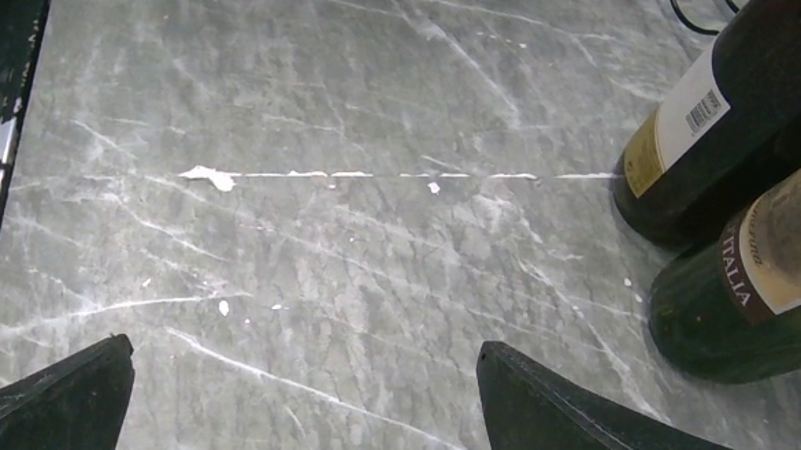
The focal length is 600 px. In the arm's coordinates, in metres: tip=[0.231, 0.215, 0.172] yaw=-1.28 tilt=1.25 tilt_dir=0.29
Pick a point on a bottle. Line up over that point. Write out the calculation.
Bottle: pixel (771, 304)
Going straight down, the gripper lands at: (309, 439)
Gap right in the image ≈ 0.187 m
Gap up in the image ≈ 0.042 m
Image right, in the arm's axes = (cos(yaw), sin(yaw)) = (cos(-1.28), sin(-1.28)) = (0.287, -0.958)
Image up, in the arm's axes = (-sin(yaw), cos(yaw)) = (0.958, 0.287)
Move = gap right × image right + gap up × image up = 0.187 × (0.287, -0.958) + 0.042 × (0.958, 0.287) = (0.094, -0.167) m
New position = tip + move = (0.231, 0.215) + (0.094, -0.167) = (0.325, 0.048) m
Length of the move = √(0.094² + (-0.167)²) = 0.192 m
Lined up already (within 0.02 m)? 0.192 ≥ 0.02, so no
